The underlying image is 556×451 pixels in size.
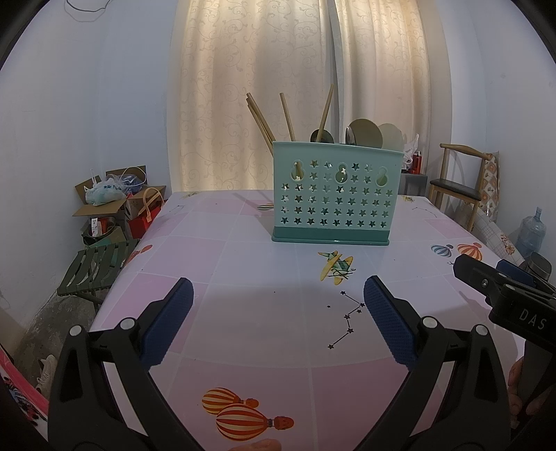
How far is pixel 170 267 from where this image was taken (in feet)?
0.81

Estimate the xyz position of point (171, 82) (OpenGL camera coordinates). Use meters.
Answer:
(-0.683, 0.890, -1.022)

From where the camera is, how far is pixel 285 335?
16.5 cm

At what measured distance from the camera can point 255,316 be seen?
0.18 m

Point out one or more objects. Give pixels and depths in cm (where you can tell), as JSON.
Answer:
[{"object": "pink table", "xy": [263, 312], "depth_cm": 19.0}, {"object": "folding stool", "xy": [93, 271]}, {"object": "teal utensil holder", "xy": [332, 194], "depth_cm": 28.3}]

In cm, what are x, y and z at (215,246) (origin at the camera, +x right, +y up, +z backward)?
(-9.1, -3.4, -29.9)

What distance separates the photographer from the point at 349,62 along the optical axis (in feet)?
3.97

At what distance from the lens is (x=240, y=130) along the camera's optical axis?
1.34 m

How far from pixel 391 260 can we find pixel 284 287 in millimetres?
157

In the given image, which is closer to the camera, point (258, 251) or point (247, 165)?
point (258, 251)

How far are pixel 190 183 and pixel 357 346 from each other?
1506mm

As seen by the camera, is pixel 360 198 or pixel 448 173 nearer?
pixel 360 198

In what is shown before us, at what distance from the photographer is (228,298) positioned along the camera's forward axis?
0.672 feet

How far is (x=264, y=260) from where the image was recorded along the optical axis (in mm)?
269

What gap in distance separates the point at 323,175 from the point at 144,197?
104.0cm

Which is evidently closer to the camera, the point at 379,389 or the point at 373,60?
the point at 379,389

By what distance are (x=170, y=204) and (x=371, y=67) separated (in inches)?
64.37

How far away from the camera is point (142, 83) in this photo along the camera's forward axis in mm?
943
